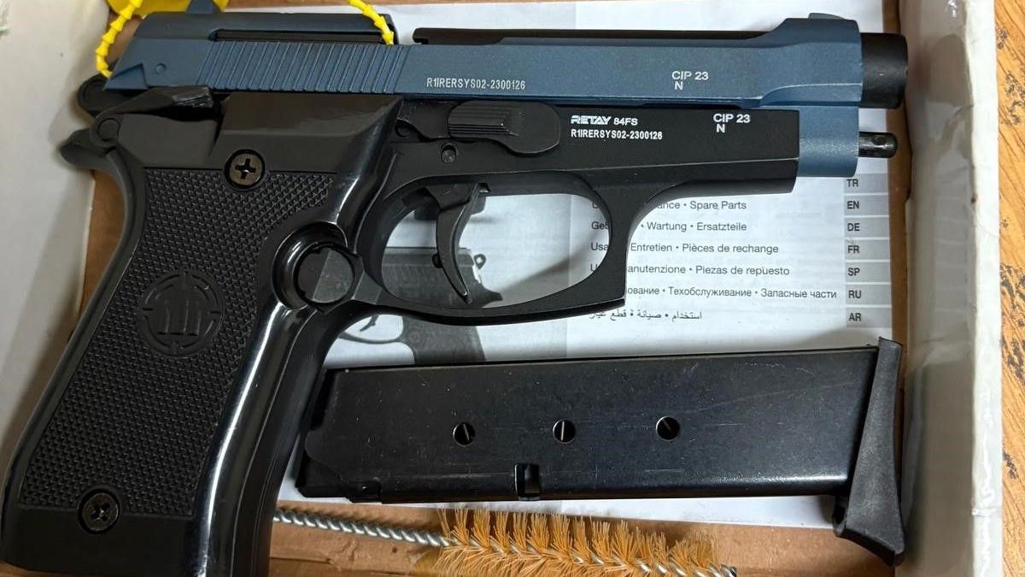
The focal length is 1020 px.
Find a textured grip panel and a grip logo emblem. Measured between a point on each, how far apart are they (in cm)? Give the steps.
Textured grip panel: pixel (165, 345), depth ≈ 20.3 cm
Grip logo emblem: pixel (180, 313), depth ≈ 20.4 cm
Difference across the image ≈ 0.7 cm
Depth difference = 20.4 - 20.3 = 0.1 cm
Distance = sqrt(difference across the image^2 + depth difference^2) = sqrt(0.7^2 + 0.1^2) = 0.7 cm
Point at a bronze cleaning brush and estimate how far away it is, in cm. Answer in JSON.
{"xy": [532, 545], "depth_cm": 23.0}
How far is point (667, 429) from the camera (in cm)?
22.3
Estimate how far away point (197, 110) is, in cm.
21.8
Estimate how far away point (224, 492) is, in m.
0.20
